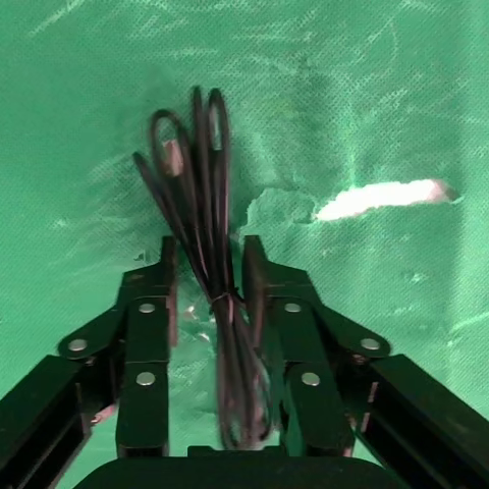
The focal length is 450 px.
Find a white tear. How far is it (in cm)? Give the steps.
Location: (383, 199)
Edges: (322, 207), (449, 187)
Size in the image = sqrt((449 - 322)^2 + (207 - 187)^2) = 129 px
Actual size ≈ 5.0 cm
Distance = focal length * actual size / size in the image = 450 * 5.0 / 129 = 17.4 cm
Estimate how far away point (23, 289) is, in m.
0.170
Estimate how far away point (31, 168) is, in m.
0.159
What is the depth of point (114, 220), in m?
0.165
